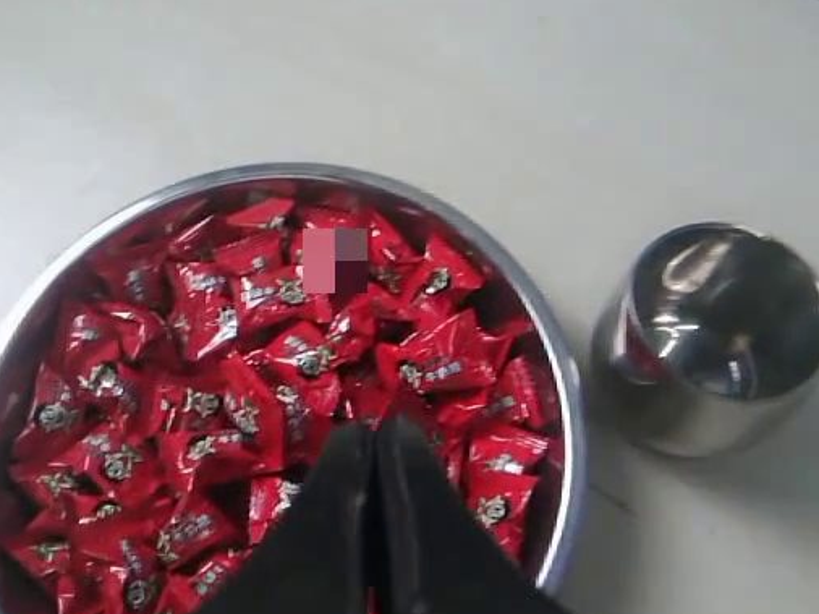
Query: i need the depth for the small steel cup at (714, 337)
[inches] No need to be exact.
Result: 13 inches from the camera.
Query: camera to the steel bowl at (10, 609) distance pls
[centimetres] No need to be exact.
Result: It's about 28 centimetres away.
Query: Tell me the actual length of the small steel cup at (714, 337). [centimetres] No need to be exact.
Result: I'd say 9 centimetres.
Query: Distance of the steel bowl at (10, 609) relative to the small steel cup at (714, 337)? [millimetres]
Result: Approximately 282 millimetres.
